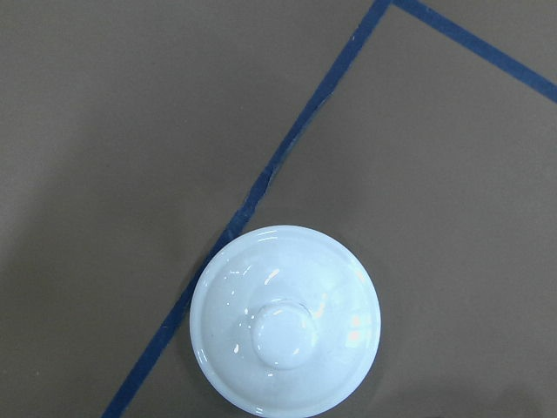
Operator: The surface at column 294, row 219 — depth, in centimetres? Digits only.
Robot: 24.5
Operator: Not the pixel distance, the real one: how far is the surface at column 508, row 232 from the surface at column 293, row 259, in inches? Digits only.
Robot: 5.2
